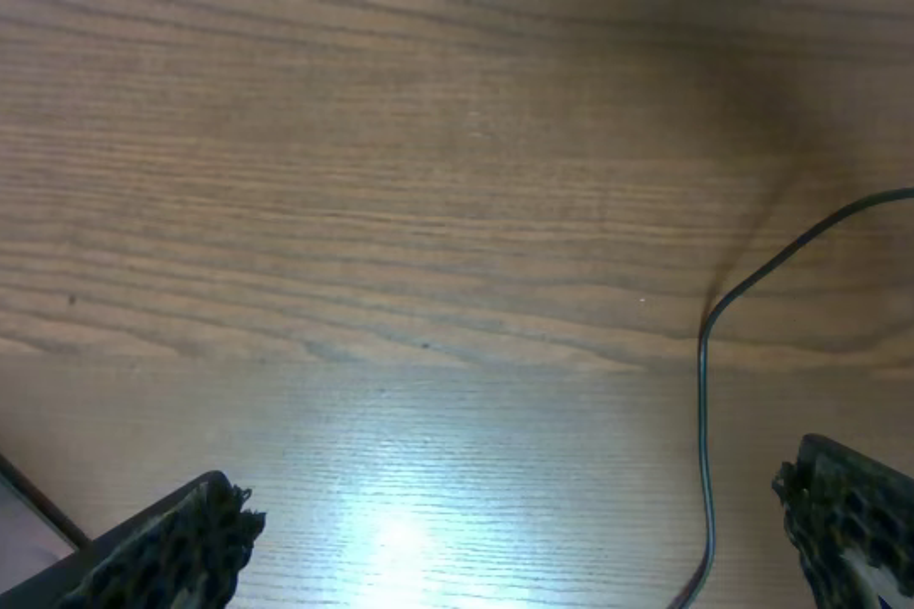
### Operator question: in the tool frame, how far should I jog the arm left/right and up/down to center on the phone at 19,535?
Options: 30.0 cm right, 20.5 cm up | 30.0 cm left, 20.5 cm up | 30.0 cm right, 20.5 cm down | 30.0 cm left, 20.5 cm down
30.0 cm left, 20.5 cm down

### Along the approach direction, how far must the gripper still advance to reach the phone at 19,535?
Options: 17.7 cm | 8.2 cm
17.7 cm

